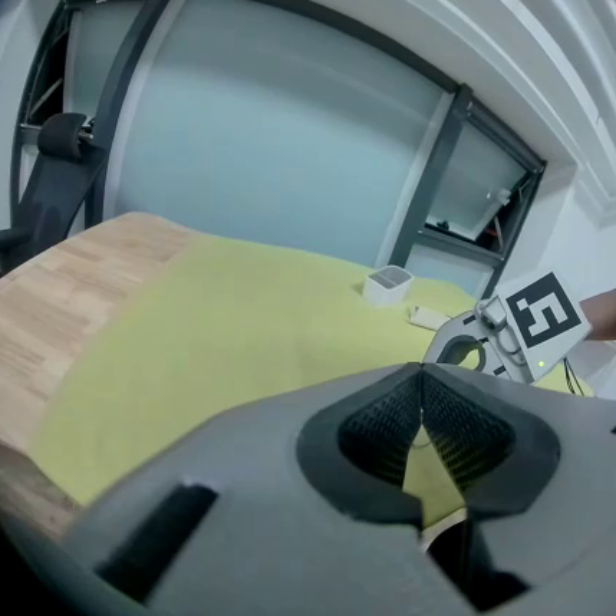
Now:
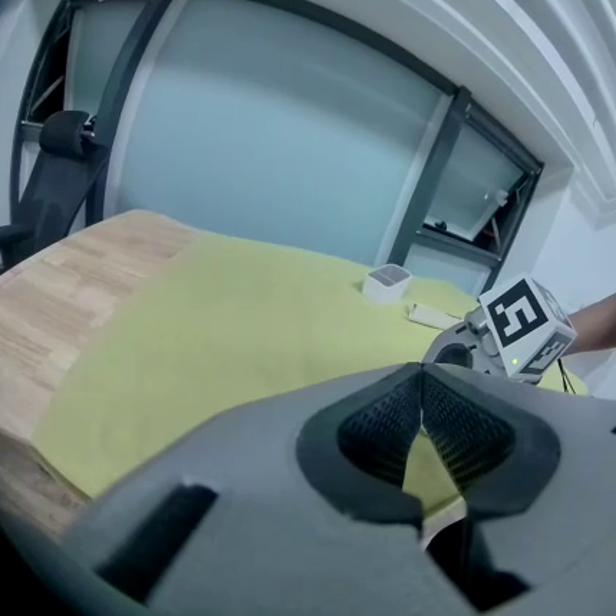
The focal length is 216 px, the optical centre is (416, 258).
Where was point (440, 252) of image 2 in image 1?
[442, 252]
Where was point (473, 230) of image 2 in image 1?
[475, 230]
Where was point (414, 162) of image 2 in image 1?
[415, 162]
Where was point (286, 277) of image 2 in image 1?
[285, 279]
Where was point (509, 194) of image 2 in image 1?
[511, 193]
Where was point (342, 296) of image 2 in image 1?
[342, 298]
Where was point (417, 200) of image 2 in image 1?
[418, 200]
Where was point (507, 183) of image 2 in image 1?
[510, 181]
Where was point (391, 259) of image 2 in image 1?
[392, 260]
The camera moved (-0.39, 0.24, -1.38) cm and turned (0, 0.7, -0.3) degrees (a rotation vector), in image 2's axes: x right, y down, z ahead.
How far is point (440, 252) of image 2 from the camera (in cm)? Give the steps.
In image 1: (442, 252)
Lens distortion: small
With the camera's turn undone = (442, 252) rotated by (0, -0.7, 0.3) degrees = (439, 252)
Shift in x = 439 - 440 = -1 px, too small to triangulate
Depth ≈ 146.3 cm
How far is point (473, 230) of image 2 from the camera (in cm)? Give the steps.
In image 1: (475, 230)
Lens distortion: small
With the camera's turn undone = (475, 230) rotated by (0, -0.7, 0.3) degrees = (472, 230)
Shift in x = 472 - 473 = -1 px, too small to triangulate
Depth ≈ 179.5 cm
